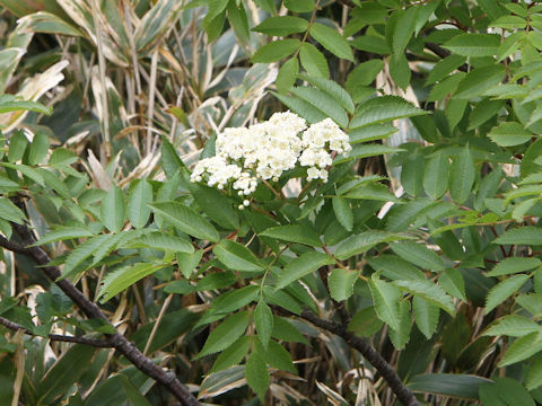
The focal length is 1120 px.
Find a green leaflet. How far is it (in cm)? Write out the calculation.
Location: (384, 111)
Edge pixels: (353, 117), (426, 112)
Size in the image = sqrt((426 - 353)^2 + (117 - 112)^2) = 73 px
Physical size: about 4.6 cm
Distance = focal length * physical size / size in the image = 1120 * 4.6 / 73 = 70.6 cm
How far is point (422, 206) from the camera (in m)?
0.73
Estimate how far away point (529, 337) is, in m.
0.66
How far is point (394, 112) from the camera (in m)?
0.70
